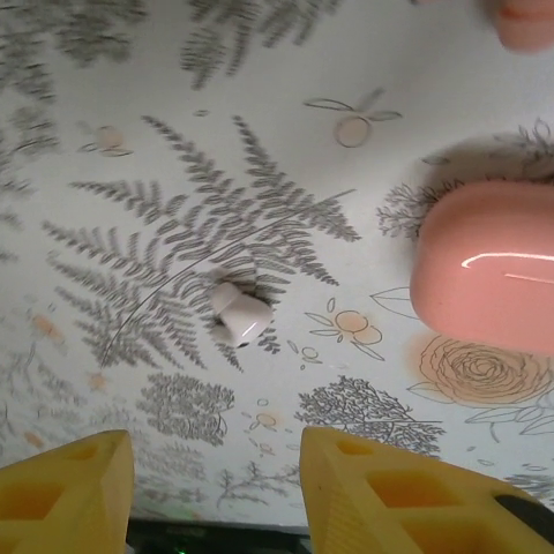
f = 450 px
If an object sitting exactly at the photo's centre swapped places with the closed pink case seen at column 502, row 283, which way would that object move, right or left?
right
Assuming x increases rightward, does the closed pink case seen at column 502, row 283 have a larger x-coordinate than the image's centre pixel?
yes
